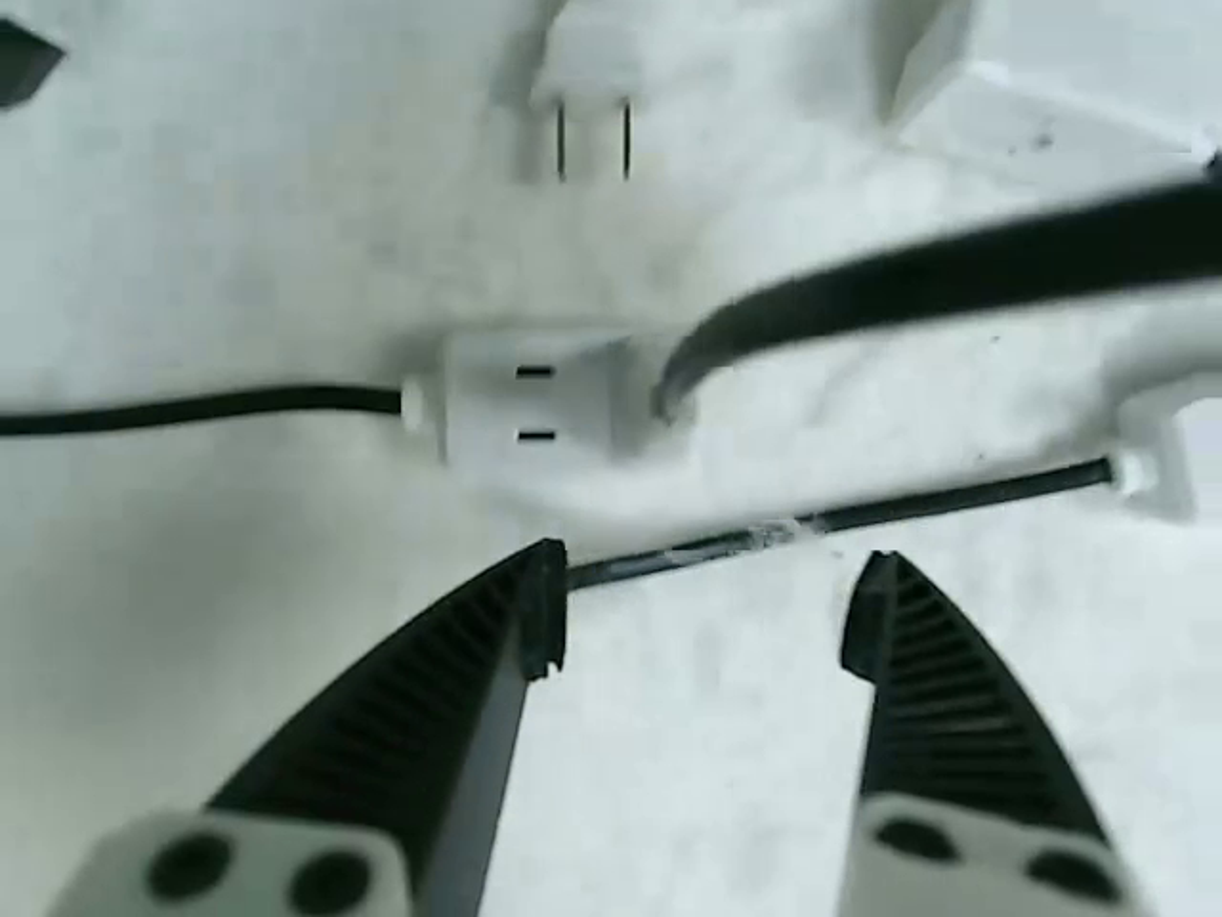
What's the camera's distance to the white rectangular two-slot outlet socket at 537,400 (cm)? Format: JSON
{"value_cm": 16.3}
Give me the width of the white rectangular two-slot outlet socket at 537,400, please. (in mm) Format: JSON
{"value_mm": 34}
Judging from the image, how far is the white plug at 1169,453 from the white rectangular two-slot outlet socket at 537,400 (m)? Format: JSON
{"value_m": 0.125}
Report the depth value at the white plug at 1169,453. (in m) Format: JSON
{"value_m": 0.172}
